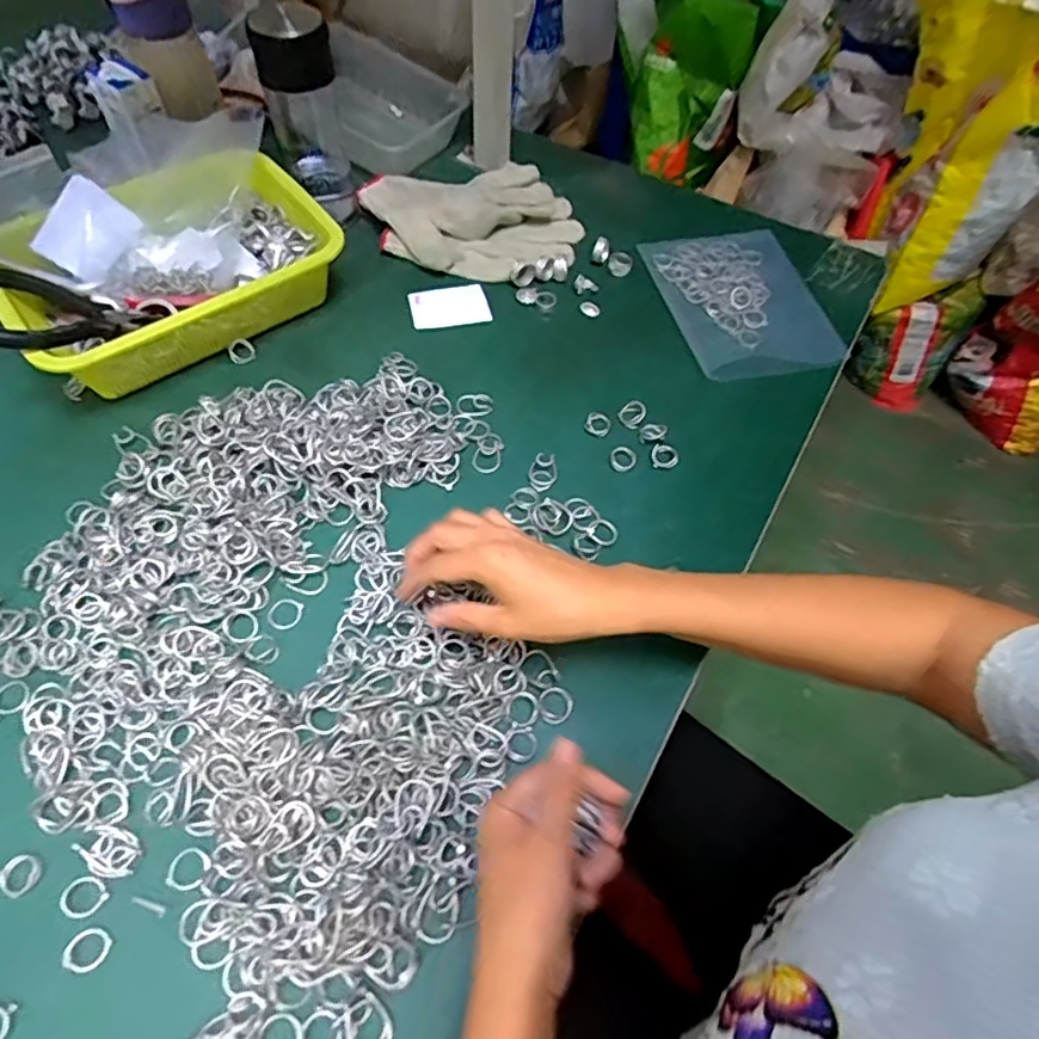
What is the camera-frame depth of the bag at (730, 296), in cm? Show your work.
Edges: (638, 245), (844, 358)
Physical size across the line of sight: about 22.7 cm
Size in the image = sqrt((844 - 638)^2 + (358 - 245)^2) = 235 px
Focal length: about 670 px
Depth = focal length * physical size / size in the image = 670 * 22.7 / 235 = 64.7 cm
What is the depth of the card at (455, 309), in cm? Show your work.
Edges: (410, 313), (488, 302)
Physical size across the line of sight: about 7.7 cm
Size in the image = sqrt((488 - 410)^2 + (313 - 302)^2) = 79 px
Depth = focal length * physical size / size in the image = 670 * 7.7 / 79 = 65.3 cm
